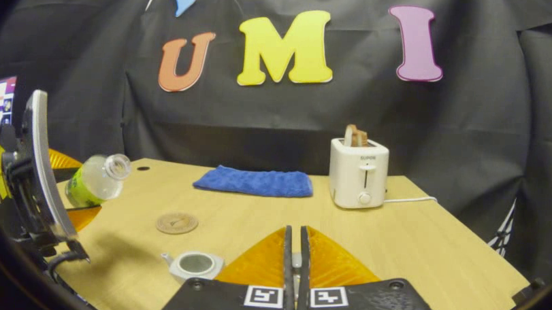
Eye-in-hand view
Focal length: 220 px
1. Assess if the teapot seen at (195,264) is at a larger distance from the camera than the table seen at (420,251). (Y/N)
N
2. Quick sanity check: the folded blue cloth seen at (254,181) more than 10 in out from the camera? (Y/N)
Y
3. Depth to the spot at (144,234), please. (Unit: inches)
13.9 in
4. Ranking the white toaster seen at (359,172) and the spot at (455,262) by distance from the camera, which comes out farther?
The white toaster seen at (359,172)
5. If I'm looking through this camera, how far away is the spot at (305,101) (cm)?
70.7 cm
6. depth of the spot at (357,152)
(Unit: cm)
46.0 cm
